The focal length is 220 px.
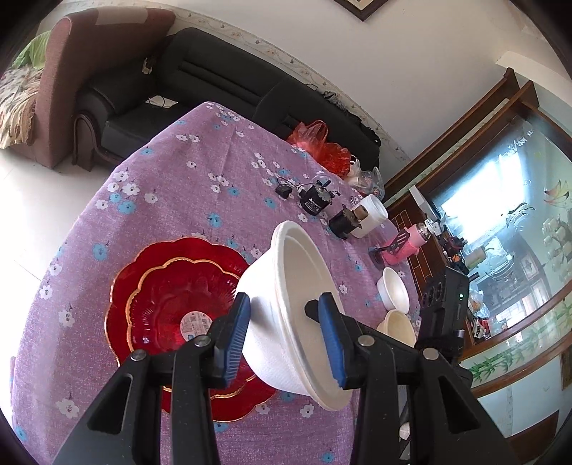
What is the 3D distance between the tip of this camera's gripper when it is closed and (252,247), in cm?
23.3

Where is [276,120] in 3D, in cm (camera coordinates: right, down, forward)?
(-5.8, -77.5, 126.2)

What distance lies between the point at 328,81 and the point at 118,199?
1.665 m

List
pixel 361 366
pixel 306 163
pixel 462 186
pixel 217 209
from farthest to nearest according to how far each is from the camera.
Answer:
pixel 462 186, pixel 306 163, pixel 217 209, pixel 361 366

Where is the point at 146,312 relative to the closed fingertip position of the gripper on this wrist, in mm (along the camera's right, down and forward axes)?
(-144, 39, 57)

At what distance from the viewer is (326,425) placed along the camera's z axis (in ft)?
0.797

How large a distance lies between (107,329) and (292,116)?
1.478m

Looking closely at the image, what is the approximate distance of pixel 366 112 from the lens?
149.6 centimetres

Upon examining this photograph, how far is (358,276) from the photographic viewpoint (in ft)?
1.655

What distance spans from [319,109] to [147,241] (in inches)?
56.97

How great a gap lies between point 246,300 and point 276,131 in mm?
1390

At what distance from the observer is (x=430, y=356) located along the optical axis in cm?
6.3

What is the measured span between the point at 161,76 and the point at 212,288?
1437mm

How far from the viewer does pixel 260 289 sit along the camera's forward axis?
12.1 centimetres

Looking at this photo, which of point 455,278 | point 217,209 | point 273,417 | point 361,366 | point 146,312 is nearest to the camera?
point 361,366

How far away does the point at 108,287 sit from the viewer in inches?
7.13

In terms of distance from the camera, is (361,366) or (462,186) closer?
(361,366)

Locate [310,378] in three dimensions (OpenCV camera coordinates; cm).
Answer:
(1.3, 7.4, 10.1)

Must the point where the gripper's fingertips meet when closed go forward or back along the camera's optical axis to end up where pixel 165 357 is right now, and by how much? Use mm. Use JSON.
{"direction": "back", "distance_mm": 61}

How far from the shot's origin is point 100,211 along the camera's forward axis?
211mm

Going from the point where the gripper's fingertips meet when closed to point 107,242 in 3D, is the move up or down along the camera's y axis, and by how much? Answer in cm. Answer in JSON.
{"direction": "up", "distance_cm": 3.3}

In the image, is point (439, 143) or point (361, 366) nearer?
point (361, 366)

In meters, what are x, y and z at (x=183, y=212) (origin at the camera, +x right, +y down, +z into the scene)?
(-0.153, -0.043, 0.303)

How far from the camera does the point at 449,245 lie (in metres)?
1.122

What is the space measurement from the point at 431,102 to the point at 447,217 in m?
1.037

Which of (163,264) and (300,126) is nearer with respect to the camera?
(163,264)

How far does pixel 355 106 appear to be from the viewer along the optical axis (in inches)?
57.49
